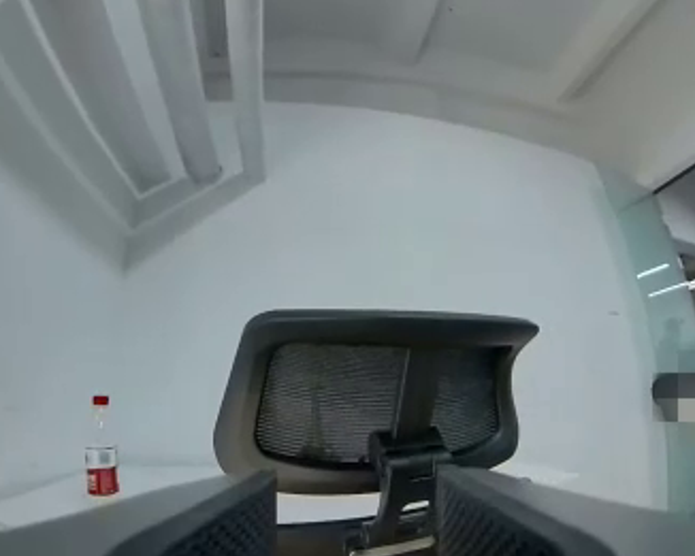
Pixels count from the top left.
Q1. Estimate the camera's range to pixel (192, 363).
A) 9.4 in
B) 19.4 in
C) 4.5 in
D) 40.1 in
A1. D

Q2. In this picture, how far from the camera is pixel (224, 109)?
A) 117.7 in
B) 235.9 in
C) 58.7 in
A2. C

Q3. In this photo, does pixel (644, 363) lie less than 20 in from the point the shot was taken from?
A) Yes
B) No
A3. B

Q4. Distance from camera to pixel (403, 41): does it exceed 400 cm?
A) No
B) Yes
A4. A

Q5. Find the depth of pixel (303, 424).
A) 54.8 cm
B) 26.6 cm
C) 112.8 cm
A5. B

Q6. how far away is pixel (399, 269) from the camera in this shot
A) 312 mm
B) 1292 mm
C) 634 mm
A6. B

